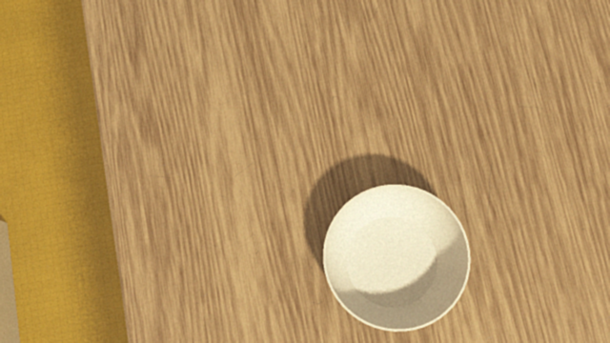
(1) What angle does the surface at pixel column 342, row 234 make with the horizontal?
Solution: about 52 deg
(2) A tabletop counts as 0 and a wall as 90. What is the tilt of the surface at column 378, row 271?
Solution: about 0 deg
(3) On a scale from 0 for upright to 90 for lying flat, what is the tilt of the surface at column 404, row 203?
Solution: about 35 deg
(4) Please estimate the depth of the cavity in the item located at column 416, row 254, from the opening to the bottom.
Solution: about 1.0 in
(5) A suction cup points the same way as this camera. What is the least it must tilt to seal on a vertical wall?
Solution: about 77 deg
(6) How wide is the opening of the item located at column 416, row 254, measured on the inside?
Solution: about 3.1 in
